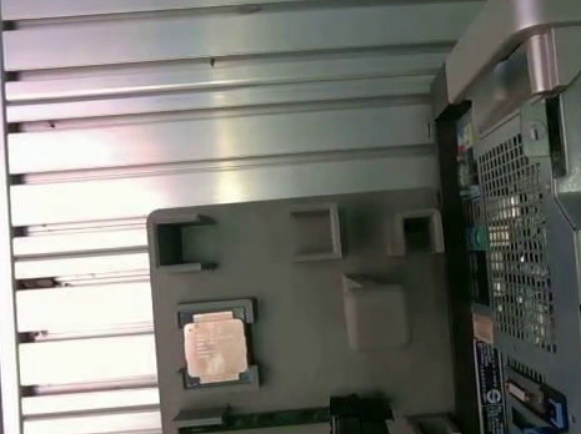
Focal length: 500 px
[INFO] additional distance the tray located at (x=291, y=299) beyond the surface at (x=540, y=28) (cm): 15.6
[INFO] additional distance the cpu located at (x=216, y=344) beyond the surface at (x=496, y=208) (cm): 6.3
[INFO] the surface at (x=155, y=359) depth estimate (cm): 37.1
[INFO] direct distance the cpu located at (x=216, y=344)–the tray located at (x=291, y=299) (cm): 6.1
